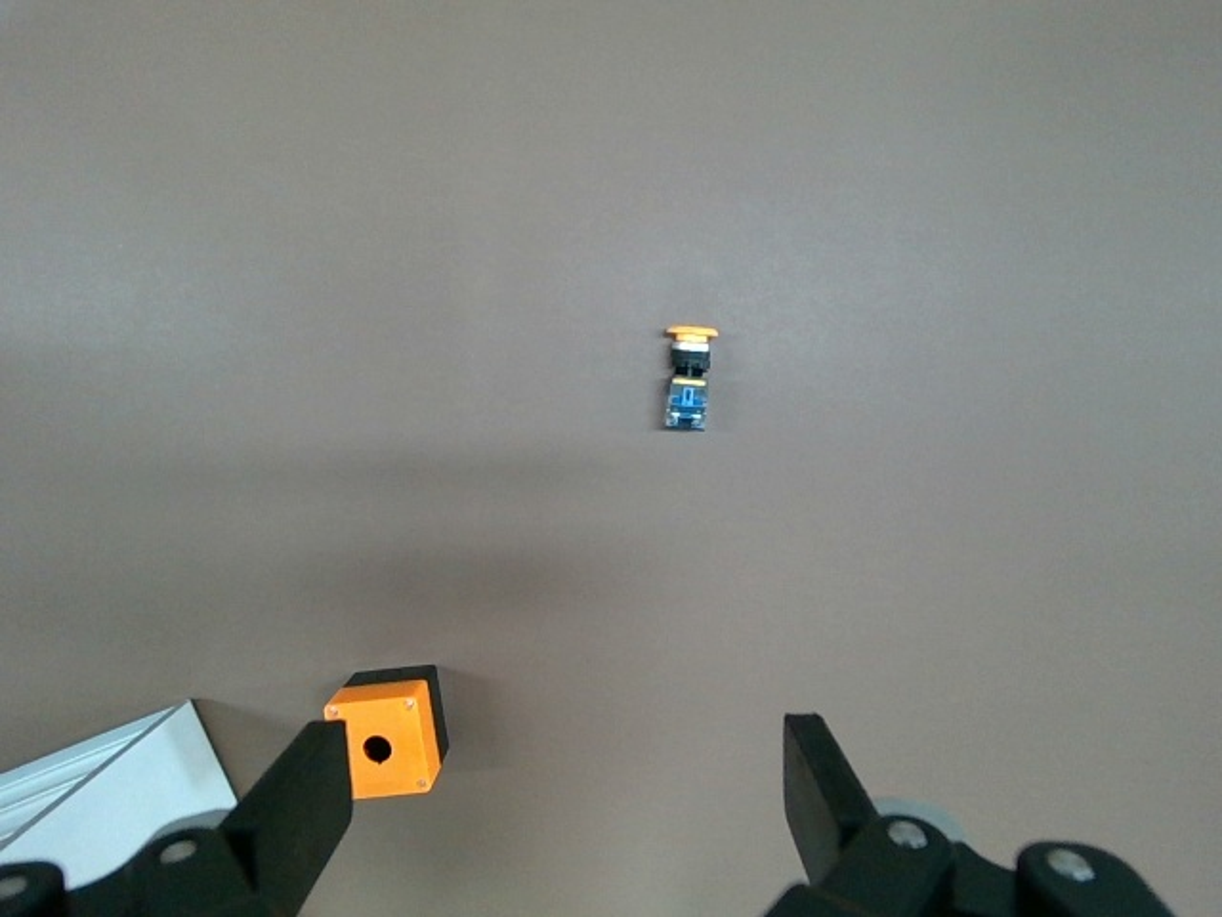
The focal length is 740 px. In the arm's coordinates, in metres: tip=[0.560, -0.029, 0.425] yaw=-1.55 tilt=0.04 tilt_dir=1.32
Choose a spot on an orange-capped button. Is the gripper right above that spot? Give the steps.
Orange-capped button: pixel (688, 377)
Where the gripper would land: (617, 480)
Offset right in the image ~ 0.054 m
Offset up in the image ~ 0.080 m
Image right, in the arm's axes = (cos(yaw), sin(yaw)) = (cos(-1.55), sin(-1.55)) = (0.021, -1.000)
Image up, in the arm's axes = (-sin(yaw), cos(yaw)) = (1.000, 0.021)
Move = offset right * image right + offset up * image up = 0.054 * (0.021, -1.000) + 0.080 * (1.000, 0.021) = (0.081, -0.052) m
New position = tip + move = (0.560, -0.029) + (0.081, -0.052) = (0.641, -0.081) m
Length of the move = sqrt(0.081**2 + (-0.052)**2) = 0.096 m
Lined up (within 0.02 m)? 0.096 >= 0.02, so no
